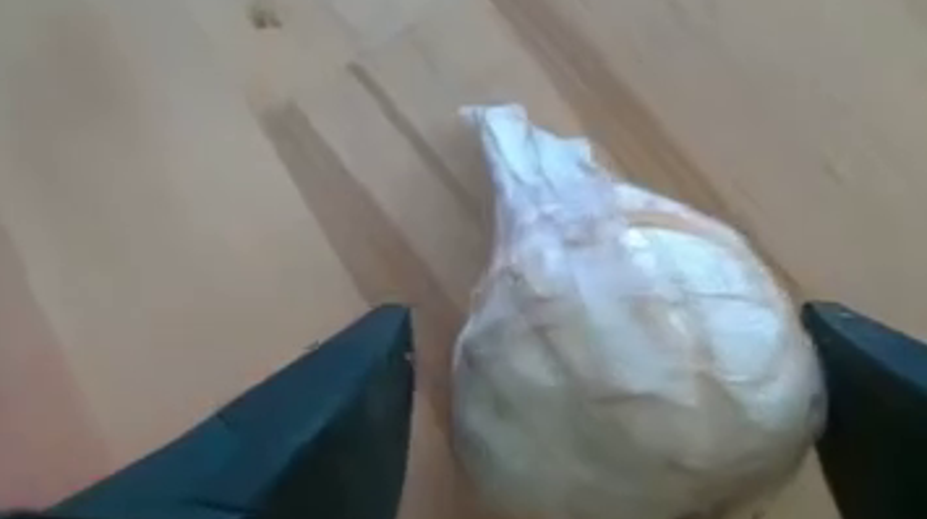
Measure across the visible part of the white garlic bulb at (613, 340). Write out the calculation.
Physical size ≈ 3.8 cm
Opposite edges: (461, 334), (813, 349)
Size in the image = √((813 − 461)² + (349 − 334)²) = 352 px
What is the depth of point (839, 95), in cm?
13.4
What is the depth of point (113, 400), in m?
0.13
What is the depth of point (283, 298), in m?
0.13
